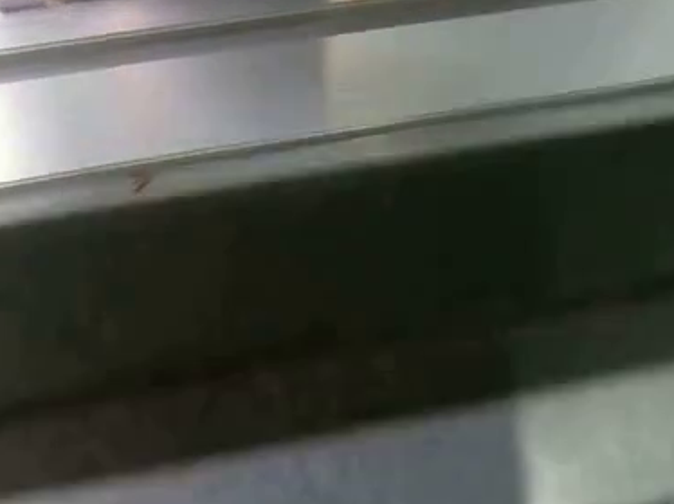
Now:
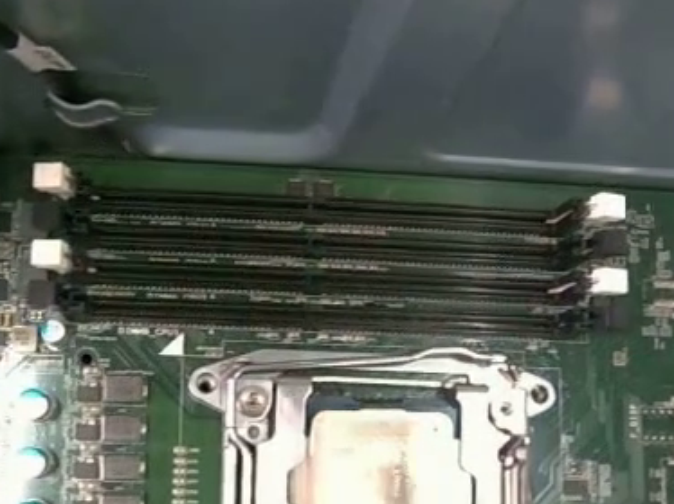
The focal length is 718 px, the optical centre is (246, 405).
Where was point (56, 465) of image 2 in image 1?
out of view
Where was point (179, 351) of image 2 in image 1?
out of view
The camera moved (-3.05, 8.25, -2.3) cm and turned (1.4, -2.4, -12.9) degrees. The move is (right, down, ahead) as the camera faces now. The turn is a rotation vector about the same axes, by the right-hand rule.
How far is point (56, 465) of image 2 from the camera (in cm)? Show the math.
Same point in image 1: out of view, so can't triangulate
Estimated depth: about 18.9 cm
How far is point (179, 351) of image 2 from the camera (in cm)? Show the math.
Same point in image 1: out of view, so can't triangulate
Estimated depth: about 19.5 cm
